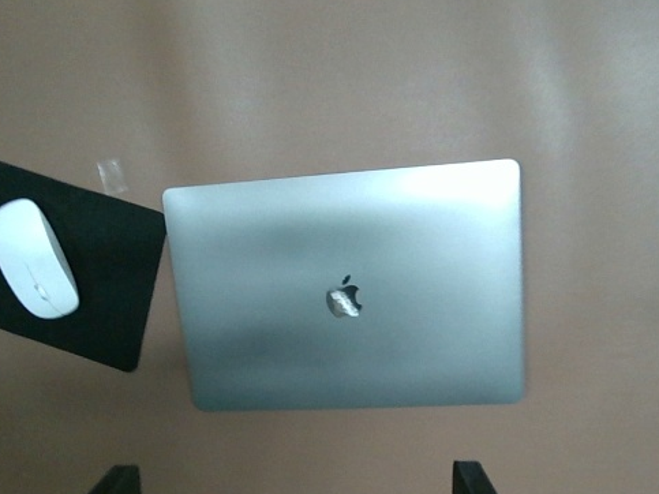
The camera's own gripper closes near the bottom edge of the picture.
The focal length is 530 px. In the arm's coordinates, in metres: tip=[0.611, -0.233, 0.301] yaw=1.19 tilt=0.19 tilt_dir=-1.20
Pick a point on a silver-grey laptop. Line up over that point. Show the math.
Silver-grey laptop: pixel (363, 288)
Going straight down, the gripper lands at: (369, 270)
Gap right in the image ~ -0.005 m
Gap up in the image ~ -0.016 m
Image right, in the arm's axes = (cos(yaw), sin(yaw)) = (cos(1.19), sin(1.19)) = (0.372, 0.928)
Image up, in the arm's axes = (-sin(yaw), cos(yaw)) = (-0.928, 0.372)
Move = gap right * image right + gap up * image up = -0.005 * (0.372, 0.928) + (-0.016) * (-0.928, 0.372) = (0.013, -0.011) m
Goal = tip + move = (0.611, -0.233) + (0.013, -0.011) = (0.624, -0.244) m
Length of the move = sqrt(0.013**2 + (-0.011)**2) = 0.017 m
Lined up already (within 0.02 m)? 0.017 < 0.02, so yes
